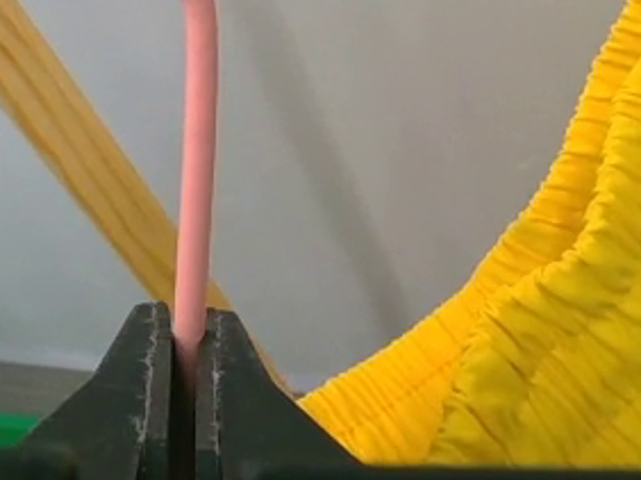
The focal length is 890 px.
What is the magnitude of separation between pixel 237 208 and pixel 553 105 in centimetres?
20.2

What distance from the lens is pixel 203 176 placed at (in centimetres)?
11.8

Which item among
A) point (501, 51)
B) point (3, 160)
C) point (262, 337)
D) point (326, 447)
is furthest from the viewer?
point (262, 337)

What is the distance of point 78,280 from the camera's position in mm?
661

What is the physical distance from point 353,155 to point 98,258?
242 millimetres

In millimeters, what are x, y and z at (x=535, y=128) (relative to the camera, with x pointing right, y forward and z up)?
(97, 423, 51)

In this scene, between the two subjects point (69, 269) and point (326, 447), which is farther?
point (69, 269)

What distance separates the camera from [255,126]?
0.478m

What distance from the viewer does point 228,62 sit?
449mm

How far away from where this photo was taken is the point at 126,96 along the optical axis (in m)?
0.490

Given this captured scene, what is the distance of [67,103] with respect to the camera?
0.283 metres

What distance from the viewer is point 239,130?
0.484 meters

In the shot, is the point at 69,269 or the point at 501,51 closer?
the point at 501,51

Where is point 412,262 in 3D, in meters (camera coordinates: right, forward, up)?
(0.051, 0.524, -0.013)

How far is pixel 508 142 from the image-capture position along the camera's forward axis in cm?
43.6

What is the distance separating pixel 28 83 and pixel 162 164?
256 millimetres

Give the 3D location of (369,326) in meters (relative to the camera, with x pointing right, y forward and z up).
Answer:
(0.030, 0.586, -0.056)

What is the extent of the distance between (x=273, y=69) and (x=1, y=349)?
48.7cm

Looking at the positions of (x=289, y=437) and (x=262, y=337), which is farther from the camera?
(x=262, y=337)

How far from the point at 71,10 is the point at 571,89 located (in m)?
0.249

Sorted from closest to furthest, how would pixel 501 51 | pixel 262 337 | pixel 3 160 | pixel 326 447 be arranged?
pixel 326 447 < pixel 501 51 < pixel 3 160 < pixel 262 337

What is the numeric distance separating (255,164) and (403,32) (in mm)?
132

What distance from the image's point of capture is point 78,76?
1.607 ft
